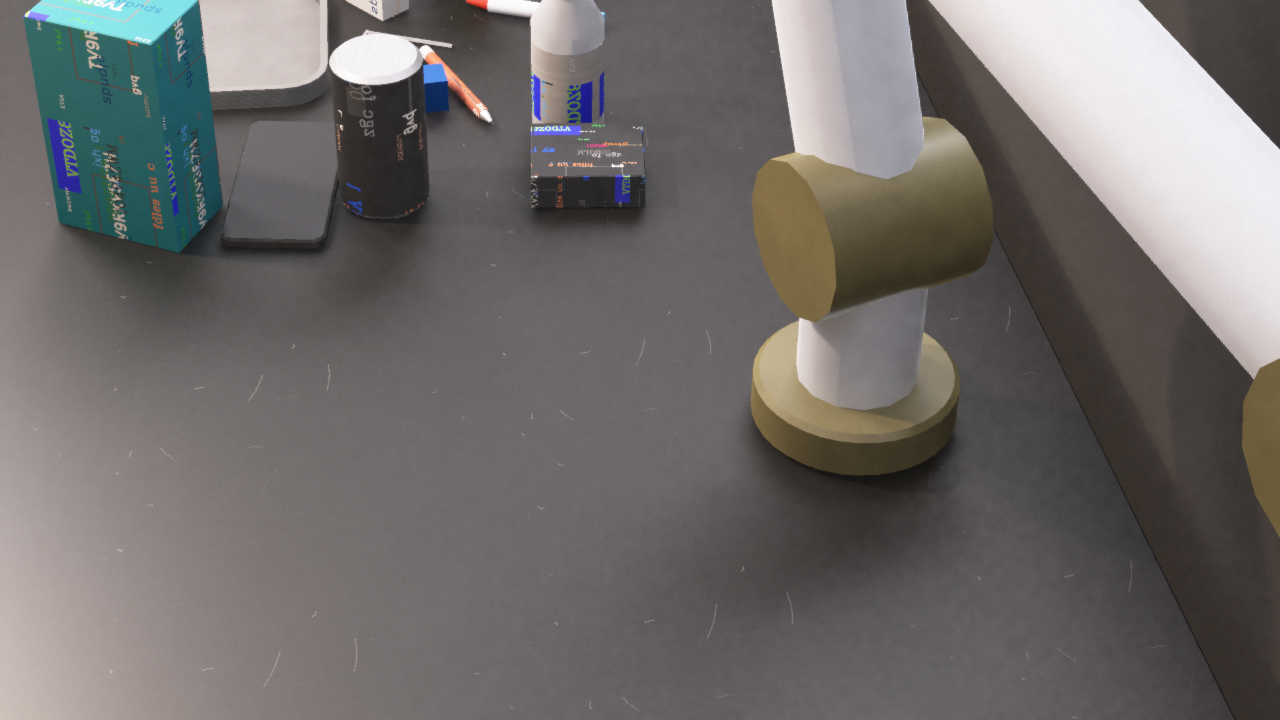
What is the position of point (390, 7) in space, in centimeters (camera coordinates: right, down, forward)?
(-20.6, -29.1, 191.5)

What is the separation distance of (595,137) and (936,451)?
39.9 cm

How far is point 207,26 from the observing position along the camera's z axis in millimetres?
1900

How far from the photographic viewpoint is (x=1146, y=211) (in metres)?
1.09

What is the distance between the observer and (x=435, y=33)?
190.3 cm

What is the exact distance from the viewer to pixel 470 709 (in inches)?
51.94

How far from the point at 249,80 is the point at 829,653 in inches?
29.46

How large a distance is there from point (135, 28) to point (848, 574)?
23.91 inches

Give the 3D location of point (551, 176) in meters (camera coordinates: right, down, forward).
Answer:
(-0.065, -0.134, 1.692)

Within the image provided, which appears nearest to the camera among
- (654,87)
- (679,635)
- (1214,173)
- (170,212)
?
(1214,173)

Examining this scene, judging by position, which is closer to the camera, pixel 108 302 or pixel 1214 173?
pixel 1214 173

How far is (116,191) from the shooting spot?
5.394 feet

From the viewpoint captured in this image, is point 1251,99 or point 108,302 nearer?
point 1251,99

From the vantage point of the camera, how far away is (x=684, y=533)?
143.7 cm

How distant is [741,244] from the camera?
1.68 m

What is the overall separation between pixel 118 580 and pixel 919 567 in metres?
0.49

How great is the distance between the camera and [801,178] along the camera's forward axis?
54.32 inches

